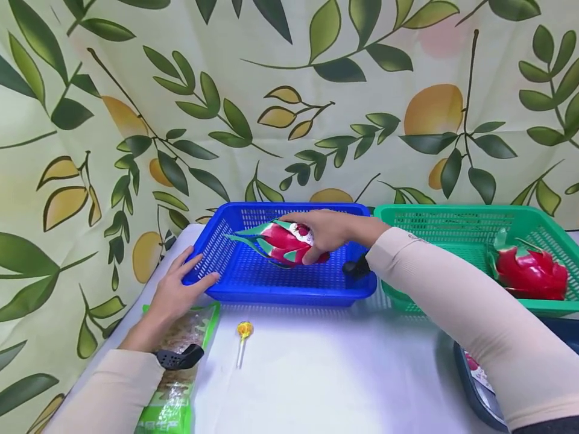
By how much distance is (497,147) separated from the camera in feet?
1.669

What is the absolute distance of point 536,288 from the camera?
0.425 m

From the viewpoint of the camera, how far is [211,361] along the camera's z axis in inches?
19.16

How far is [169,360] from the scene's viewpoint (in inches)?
16.10

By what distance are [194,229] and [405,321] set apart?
0.561 m

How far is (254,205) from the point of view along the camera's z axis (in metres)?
0.696

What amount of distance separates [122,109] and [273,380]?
0.608 meters

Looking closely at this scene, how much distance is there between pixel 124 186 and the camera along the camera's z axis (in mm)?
513

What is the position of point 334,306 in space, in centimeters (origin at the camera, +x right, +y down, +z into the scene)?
(8.7, 19.4, 53.8)

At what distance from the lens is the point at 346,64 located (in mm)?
451

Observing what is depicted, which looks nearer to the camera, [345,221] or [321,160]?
[345,221]

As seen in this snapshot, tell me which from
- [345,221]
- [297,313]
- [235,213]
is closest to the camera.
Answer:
[345,221]

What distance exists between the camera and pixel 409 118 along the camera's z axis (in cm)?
49.8

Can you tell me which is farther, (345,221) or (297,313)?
(297,313)

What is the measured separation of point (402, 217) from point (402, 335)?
30.0 centimetres

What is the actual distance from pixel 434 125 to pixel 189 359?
586 mm

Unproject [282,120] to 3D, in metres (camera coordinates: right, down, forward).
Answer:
(-0.012, -0.208, 0.544)

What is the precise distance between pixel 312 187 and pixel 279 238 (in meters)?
0.211

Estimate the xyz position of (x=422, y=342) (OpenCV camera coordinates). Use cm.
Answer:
(22.8, 24.0, 46.1)

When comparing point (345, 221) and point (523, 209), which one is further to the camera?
point (523, 209)

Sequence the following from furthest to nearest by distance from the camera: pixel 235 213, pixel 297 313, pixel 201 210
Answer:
pixel 201 210 → pixel 235 213 → pixel 297 313

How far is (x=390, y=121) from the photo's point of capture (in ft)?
1.665

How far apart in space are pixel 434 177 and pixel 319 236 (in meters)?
0.315
